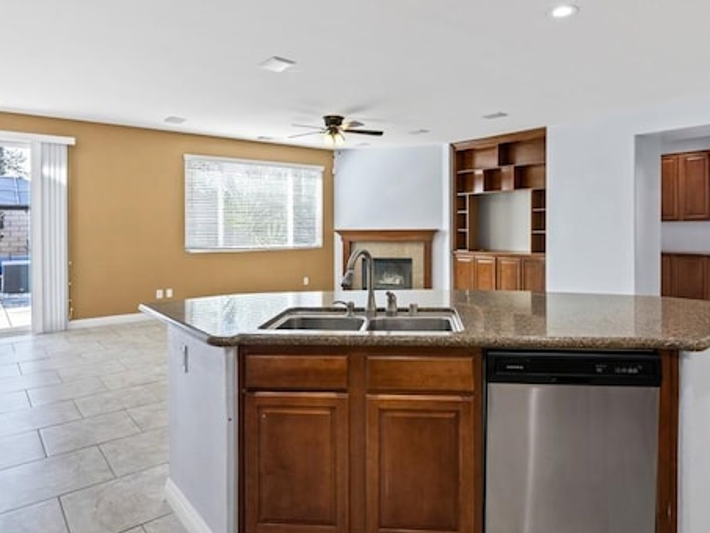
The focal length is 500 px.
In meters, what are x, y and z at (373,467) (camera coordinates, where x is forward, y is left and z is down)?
(1.84, -0.07, 0.73)

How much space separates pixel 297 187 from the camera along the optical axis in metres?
8.23

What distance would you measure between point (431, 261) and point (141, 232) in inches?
172

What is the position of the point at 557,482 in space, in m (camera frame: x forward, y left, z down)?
(1.78, -0.71, 0.76)

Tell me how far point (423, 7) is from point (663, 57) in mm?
2201

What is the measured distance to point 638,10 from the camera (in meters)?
3.07

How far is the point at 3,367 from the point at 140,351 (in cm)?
114

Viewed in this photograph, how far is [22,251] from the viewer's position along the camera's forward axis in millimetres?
5977

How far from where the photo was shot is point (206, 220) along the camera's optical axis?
7.34 meters

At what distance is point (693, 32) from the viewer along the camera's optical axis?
3.42 metres

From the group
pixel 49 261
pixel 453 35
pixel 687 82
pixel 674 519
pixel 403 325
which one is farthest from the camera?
pixel 49 261

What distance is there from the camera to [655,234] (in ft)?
19.7

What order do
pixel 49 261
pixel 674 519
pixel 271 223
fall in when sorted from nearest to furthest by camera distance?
1. pixel 674 519
2. pixel 49 261
3. pixel 271 223

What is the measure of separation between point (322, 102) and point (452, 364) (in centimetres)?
422

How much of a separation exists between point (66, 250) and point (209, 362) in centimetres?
514

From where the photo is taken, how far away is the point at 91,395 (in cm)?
380

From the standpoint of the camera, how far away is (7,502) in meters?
2.34

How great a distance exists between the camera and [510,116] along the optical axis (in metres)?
6.10

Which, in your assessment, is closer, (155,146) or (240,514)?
(240,514)

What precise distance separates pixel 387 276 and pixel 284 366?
21.4 feet

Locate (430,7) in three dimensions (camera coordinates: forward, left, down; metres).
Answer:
(3.05, -0.46, -1.59)

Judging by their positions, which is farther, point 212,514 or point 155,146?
point 155,146
